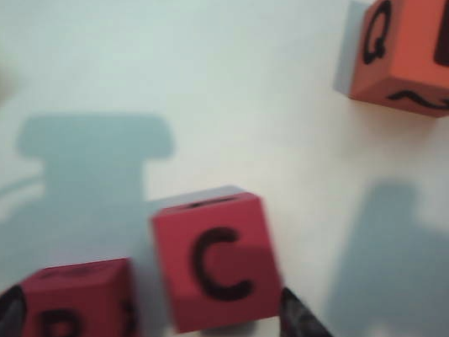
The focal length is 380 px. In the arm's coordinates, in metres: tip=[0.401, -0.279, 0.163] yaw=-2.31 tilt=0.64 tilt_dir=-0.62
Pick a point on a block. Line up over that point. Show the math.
Block: at (214, 250)
Spot straight below the gripper: (180, 257)
Offset right in the image ≈ 0.014 m
Offset up in the image ≈ 0.004 m
Image right, in the arm's axes = (cos(yaw), sin(yaw)) = (cos(-2.31), sin(-2.31)) = (-0.674, -0.739)
Image up, in the arm's axes = (-sin(yaw), cos(yaw)) = (0.739, -0.674)
Move = offset right * image right + offset up * image up = 0.014 * (-0.674, -0.739) + 0.004 * (0.739, -0.674) = (-0.006, -0.013) m
Goal = tip + move = (0.401, -0.279) + (-0.006, -0.013) = (0.395, -0.292) m
Distance to move = sqrt((-0.006)^2 + (-0.013)^2) = 0.014 m
Lined up to begin with (within 0.02 m)? 0.014 < 0.02, so yes
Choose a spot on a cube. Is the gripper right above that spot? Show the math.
Cube: at (80, 303)
Spot straight below the gripper: (180, 257)
Offset right in the image ≈ -0.045 m
Offset up in the image ≈ -0.022 m
Image right, in the arm's axes = (cos(yaw), sin(yaw)) = (cos(-2.31), sin(-2.31)) = (-0.674, -0.739)
Image up, in the arm's axes = (-sin(yaw), cos(yaw)) = (0.739, -0.674)
Move = offset right * image right + offset up * image up = -0.045 * (-0.674, -0.739) + (-0.022) * (0.739, -0.674) = (0.014, 0.048) m
Goal = tip + move = (0.401, -0.279) + (0.014, 0.048) = (0.415, -0.231) m
Distance to move = sqrt(0.014^2 + 0.048^2) = 0.050 m
Lined up (within 0.02 m)? 0.050 >= 0.02, so no
